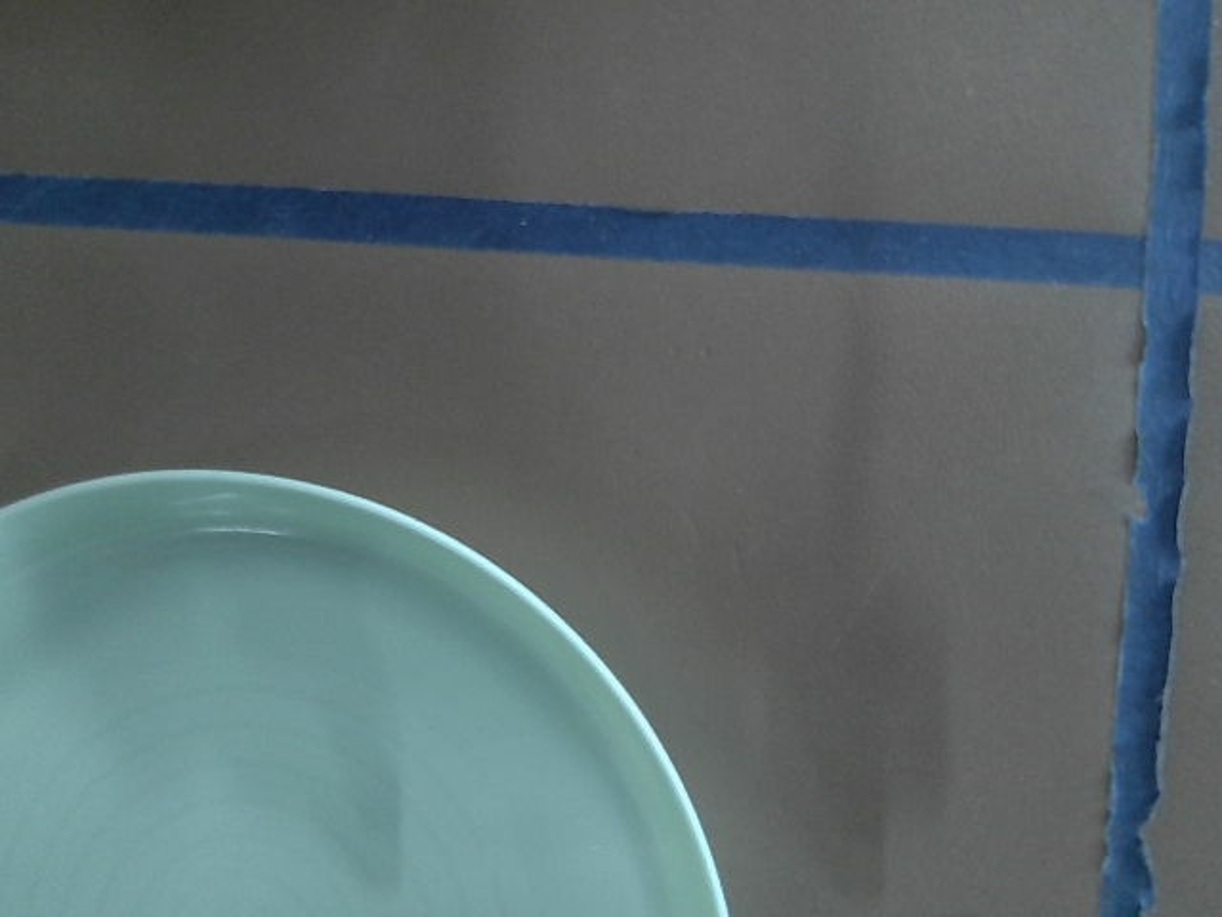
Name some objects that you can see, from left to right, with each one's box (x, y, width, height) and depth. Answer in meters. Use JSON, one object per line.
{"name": "light green plate", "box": [0, 472, 726, 445], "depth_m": 0.165}
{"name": "blue tape", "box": [0, 174, 1144, 114], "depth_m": 0.173}
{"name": "blue tape", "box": [1102, 0, 109, 917], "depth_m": 0.161}

